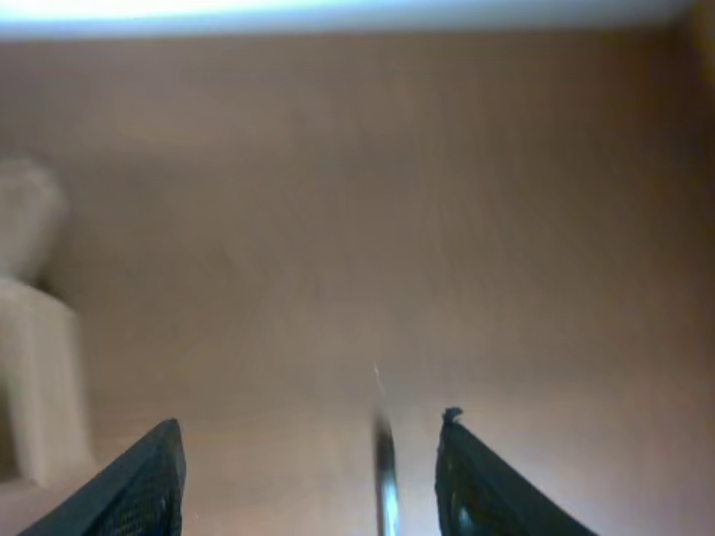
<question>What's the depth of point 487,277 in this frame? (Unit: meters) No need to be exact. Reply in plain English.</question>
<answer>Point 487,277 is at a depth of 0.47 m.</answer>
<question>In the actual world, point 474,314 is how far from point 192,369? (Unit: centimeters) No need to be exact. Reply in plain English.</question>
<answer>Point 474,314 and point 192,369 are 26 cm apart.</answer>
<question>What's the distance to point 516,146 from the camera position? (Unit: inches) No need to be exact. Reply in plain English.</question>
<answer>The z-distance from the camera to point 516,146 is 20 in.</answer>
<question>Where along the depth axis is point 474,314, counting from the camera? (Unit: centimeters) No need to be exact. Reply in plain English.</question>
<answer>The distance from the camera to point 474,314 is 46 cm.</answer>
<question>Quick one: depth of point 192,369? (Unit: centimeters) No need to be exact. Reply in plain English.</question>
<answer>Point 192,369 sits 40 cm from the camera.</answer>
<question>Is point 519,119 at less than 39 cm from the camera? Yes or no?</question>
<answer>no</answer>
